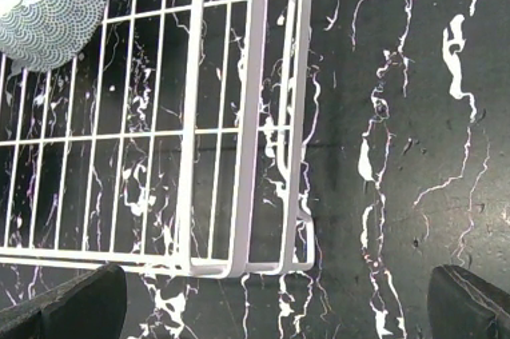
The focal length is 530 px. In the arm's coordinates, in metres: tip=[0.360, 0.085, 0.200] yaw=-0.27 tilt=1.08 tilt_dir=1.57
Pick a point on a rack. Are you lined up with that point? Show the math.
Rack: pixel (148, 156)
Where the gripper would land if lowered vertically: (418, 279)
Error right in the image ≈ -0.204 m
Error up in the image ≈ 0.095 m
Image right, in the arm's axes = (cos(yaw), sin(yaw)) = (cos(-0.27), sin(-0.27)) = (0.964, -0.267)
Image up, in the arm's axes = (-sin(yaw), cos(yaw)) = (0.267, 0.964)
Move = error right × image right + error up × image up = -0.204 × (0.964, -0.267) + 0.095 × (0.267, 0.964) = (-0.171, 0.146) m
Goal = tip + move = (0.360, 0.085) + (-0.171, 0.146) = (0.189, 0.231) m
Distance to move = √((-0.171)² + 0.146²) = 0.225 m
Lined up (within 0.02 m)? 0.225 ≥ 0.02, so no
